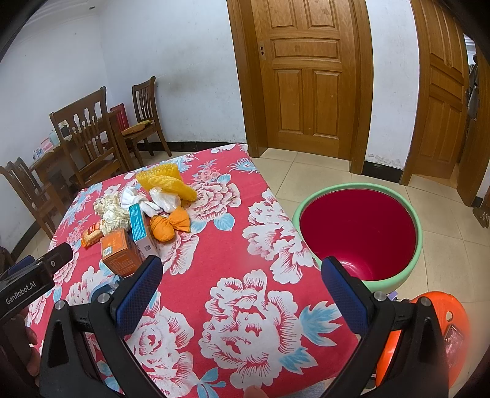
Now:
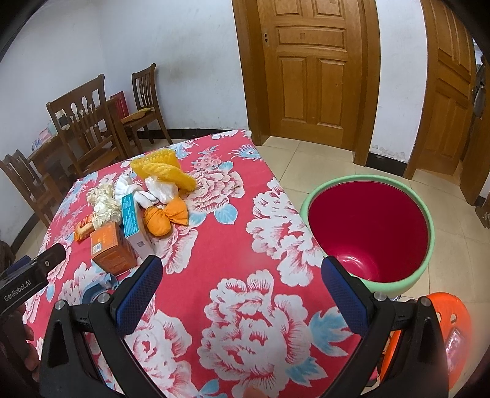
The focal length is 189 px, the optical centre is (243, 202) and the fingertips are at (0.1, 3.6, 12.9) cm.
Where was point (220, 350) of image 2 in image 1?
[219, 341]
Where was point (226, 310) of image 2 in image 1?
[225, 305]
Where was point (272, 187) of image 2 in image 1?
[266, 197]
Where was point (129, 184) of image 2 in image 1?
[135, 195]
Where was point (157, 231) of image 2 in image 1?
[162, 238]
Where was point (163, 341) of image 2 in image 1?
[168, 334]
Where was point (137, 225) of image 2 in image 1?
[145, 231]
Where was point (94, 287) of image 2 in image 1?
[102, 288]
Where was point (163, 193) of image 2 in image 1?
[167, 203]
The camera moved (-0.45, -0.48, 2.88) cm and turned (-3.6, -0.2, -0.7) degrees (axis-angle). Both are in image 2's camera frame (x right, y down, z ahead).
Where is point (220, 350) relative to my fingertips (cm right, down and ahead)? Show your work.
Same point in image 1: (219, 341)
Lens distortion: too large to triangulate
Depth by eye ≈ 13.4 cm
Right of the camera ≈ -2.2 cm
Down from the camera ≈ 13.7 cm
Offset = (right, down, depth) - fingertips = (-2.2, 13.7, 13.4) - (0.1, 3.6, 12.9) = (-2.3, 10.1, 0.5) cm
Between the fingers? no
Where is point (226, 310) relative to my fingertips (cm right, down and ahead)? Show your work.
Same point in image 1: (225, 305)
Lens distortion: significant, but it mostly cancels in the depth
With the camera's turn undone = (225, 305) rotated by (3.6, 0.2, 0.7) degrees = (225, 290)
Shift in y = 290 - 310 = -20 px
Pixels from centre = 290 - 202 = 88 px
Depth = (focal length × move down - pixels from centre × move ahead) / shift = (189 × (-0.48) - 88 × 2.88) / (-20) = (-90.72 - 253.44) / (-20) = -344.16 / (-20) = 17.2 cm
Right of the camera ≈ -1.7 cm
Down from the camera ≈ 11.1 cm
Offset = (right, down, depth) - fingertips = (-1.7, 11.1, 17.2) - (0.1, 3.6, 12.9) = (-1.8, 7.5, 4.3) cm
Between the fingers? no
